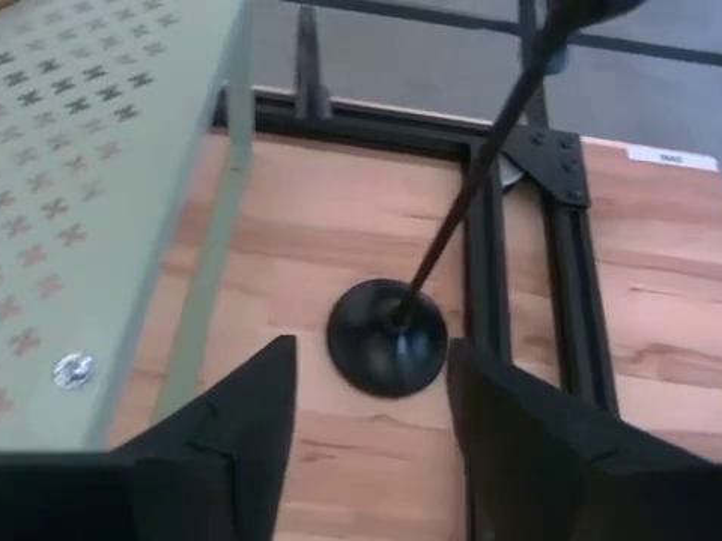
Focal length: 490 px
What distance separates pixel (27, 268) from pixel (197, 316) in mm?
about 154 millimeters
Along the viewing direction, how far away is pixel (334, 397) in mm?
about 259 millimeters
What's the 3D distance pixel (418, 187) to pixel (271, 277) in mm?
about 119 millimeters
Looking from the camera, how much further away is pixel (295, 151) than pixel (197, 316) in mm?
about 62 millimeters
What's the camera's distance to pixel (418, 187) in mm?
about 332 millimeters
For pixel (241, 472) and pixel (27, 268), whose distance to the camera is larger?
pixel (27, 268)
